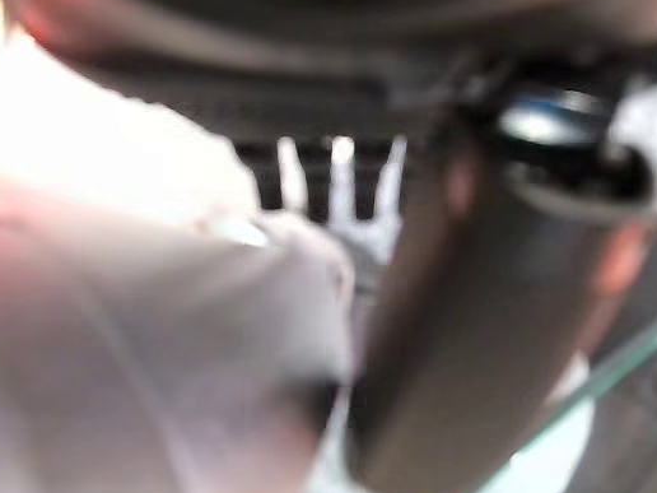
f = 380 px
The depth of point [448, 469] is 8 cm.
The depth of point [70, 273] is 10 cm.
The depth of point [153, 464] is 9 cm.
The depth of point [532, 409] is 7 cm.
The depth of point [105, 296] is 10 cm.
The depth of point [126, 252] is 12 cm.
